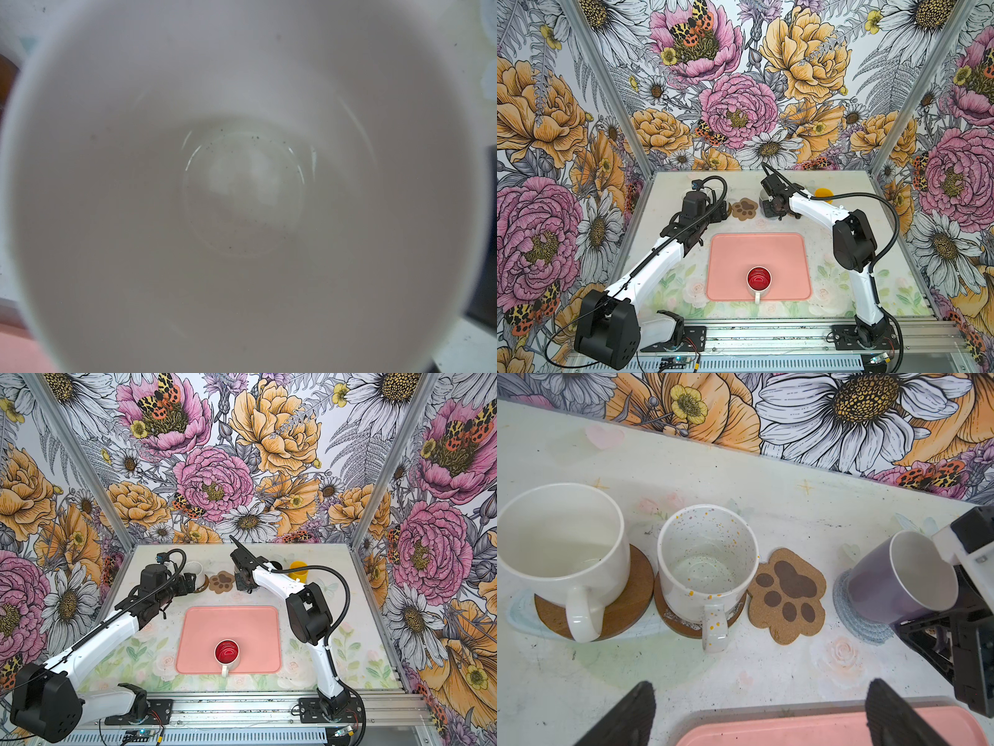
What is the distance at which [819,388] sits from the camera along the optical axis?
0.39 m

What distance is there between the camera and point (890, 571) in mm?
254

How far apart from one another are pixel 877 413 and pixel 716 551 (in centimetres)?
36.8

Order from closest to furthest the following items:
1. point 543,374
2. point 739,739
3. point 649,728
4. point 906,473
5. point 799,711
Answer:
point 649,728 → point 739,739 → point 799,711 → point 543,374 → point 906,473

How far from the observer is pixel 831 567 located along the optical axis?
383mm

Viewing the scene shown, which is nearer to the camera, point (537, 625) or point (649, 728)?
point (649, 728)

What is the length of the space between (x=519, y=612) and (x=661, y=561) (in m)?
0.17

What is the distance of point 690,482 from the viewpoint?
0.39 metres

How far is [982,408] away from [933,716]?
475mm

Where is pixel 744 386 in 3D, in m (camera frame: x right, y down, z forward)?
(0.000, -0.253, 0.388)

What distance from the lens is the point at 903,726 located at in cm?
7.1

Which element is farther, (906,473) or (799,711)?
(906,473)

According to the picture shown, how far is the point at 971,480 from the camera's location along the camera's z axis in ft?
1.80

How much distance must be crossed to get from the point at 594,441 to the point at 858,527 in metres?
0.44

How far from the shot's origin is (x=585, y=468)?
0.36 m

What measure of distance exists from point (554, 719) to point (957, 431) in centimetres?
70.3

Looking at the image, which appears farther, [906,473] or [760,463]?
[906,473]

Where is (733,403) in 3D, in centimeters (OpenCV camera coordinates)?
(-1.7, -24.0, 41.3)

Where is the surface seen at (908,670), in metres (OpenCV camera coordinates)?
(0.223, 0.141, 0.333)

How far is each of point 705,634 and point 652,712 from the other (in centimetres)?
10.6

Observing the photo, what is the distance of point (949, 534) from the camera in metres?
0.21

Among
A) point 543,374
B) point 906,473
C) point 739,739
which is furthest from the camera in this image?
point 906,473

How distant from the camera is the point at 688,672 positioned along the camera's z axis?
0.905 ft
